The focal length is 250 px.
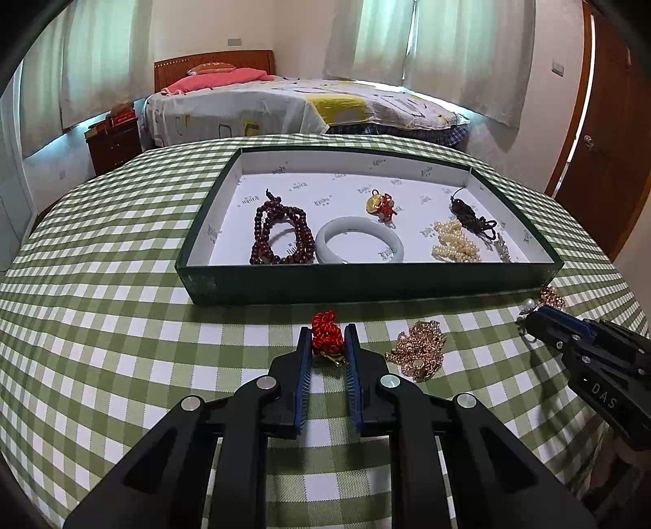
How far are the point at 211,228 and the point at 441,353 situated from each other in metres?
0.187

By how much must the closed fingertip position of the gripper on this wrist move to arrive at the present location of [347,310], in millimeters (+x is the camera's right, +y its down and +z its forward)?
(12, -11, 25)

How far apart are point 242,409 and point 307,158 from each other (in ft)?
0.930

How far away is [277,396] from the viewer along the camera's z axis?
7.4 cm

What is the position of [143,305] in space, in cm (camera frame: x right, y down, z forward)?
(-13.0, 2.4, 13.9)

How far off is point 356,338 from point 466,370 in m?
0.083

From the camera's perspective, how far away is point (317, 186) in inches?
10.53

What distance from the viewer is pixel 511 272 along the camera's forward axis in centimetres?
15.7

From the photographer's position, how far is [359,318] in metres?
0.152

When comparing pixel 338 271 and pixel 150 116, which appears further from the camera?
pixel 150 116

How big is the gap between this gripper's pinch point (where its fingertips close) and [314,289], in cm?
3.0

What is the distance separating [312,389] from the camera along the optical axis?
0.388 feet

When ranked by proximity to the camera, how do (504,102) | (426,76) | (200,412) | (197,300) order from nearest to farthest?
(200,412) → (197,300) → (504,102) → (426,76)

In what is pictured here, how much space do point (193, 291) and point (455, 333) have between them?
16.9cm

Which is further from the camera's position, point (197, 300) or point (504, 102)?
point (504, 102)

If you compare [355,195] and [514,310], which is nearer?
[514,310]

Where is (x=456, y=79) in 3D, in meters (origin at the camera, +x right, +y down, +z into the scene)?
(0.835, -1.256, 1.096)

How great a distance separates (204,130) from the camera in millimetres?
816

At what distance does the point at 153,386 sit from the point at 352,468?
0.113 meters

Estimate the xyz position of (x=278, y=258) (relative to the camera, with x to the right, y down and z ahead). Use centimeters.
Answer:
(-3.5, -1.0, 17.3)

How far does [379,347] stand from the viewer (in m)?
0.138

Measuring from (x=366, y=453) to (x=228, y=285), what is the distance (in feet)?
0.378

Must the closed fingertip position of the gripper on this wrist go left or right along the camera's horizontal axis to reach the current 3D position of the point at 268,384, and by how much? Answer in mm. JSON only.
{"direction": "left", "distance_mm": 20}

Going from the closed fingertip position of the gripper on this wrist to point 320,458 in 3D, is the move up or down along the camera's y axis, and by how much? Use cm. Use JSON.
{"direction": "down", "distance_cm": 5.2}

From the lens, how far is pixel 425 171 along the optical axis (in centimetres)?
30.6

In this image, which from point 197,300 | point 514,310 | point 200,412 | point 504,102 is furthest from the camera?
point 504,102

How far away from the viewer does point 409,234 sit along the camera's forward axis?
0.717ft
